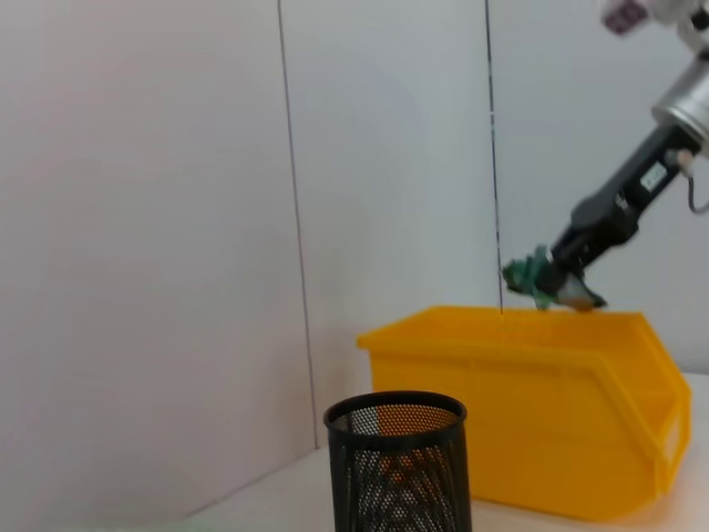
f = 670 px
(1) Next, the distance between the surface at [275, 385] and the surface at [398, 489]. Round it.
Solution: 9in
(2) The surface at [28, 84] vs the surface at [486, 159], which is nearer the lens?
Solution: the surface at [28, 84]
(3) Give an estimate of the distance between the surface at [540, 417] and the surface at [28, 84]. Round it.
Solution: 15in
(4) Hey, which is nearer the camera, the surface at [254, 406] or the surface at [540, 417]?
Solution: the surface at [540, 417]
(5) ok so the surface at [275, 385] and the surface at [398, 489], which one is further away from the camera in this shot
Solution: the surface at [275, 385]
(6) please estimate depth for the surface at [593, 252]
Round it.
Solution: 21in
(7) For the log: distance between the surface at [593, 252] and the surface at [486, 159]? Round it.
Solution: 16in
